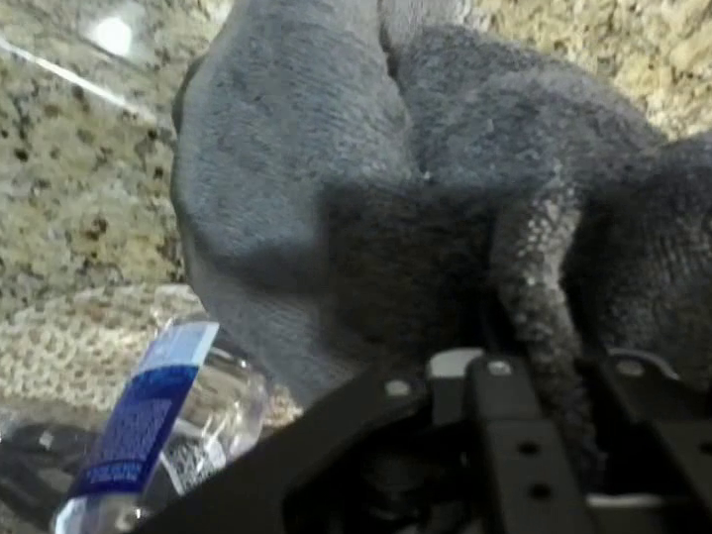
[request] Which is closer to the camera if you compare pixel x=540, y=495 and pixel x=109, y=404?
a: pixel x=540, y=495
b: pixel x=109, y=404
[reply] a
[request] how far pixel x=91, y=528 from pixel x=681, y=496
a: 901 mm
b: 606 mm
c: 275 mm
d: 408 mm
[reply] c
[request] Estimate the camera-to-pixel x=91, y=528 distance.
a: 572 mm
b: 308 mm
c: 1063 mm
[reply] b
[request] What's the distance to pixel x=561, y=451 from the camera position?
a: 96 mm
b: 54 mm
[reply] a
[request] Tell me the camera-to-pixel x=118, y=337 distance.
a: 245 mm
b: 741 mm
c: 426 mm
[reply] c
